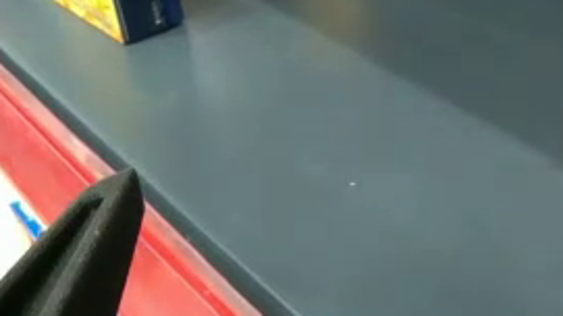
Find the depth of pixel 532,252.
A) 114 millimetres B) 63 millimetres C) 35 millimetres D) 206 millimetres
D) 206 millimetres

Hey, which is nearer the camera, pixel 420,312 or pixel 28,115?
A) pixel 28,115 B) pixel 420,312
B) pixel 420,312

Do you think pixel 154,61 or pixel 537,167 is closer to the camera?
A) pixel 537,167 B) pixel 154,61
A) pixel 537,167

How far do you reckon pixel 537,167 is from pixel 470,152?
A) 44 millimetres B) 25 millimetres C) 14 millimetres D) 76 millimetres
B) 25 millimetres

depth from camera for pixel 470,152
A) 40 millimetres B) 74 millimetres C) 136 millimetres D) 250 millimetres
D) 250 millimetres

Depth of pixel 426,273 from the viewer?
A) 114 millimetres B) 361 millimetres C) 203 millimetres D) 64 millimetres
C) 203 millimetres

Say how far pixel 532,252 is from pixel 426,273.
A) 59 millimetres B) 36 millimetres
B) 36 millimetres

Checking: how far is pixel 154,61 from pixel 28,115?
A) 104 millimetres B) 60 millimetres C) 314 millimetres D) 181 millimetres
B) 60 millimetres

